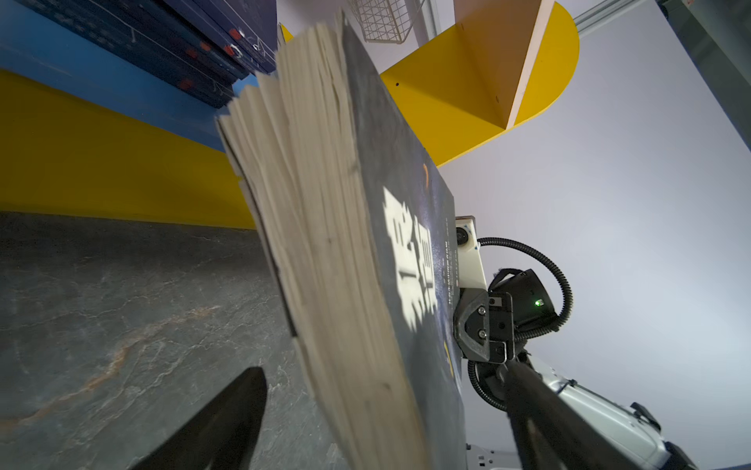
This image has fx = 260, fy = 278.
The black book seen at (348, 194): offset from the fingertips, in the hand frame?
=> Left: 0.3 inches, then up: 2.6 inches, then forward: 0.1 inches.
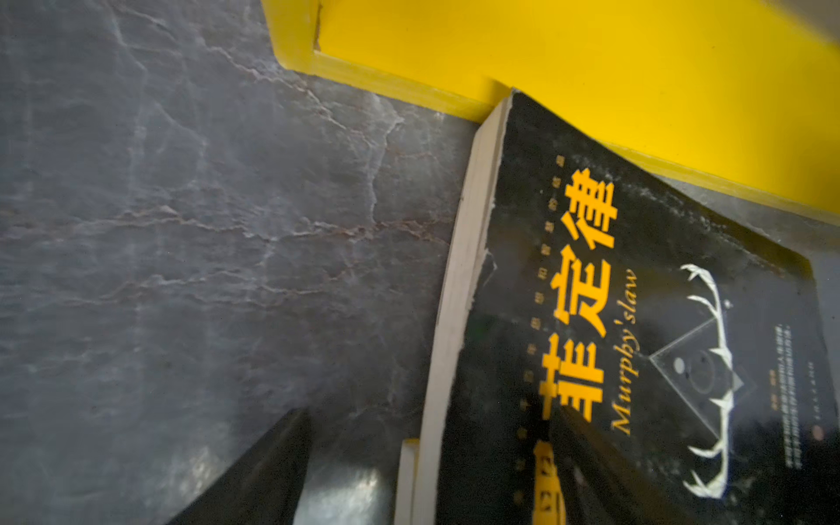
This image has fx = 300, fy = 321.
The black book: offset from the fingertips, in the hand frame?
=> Right: 2.9 inches, then up: 0.9 inches, then forward: 1.1 inches.
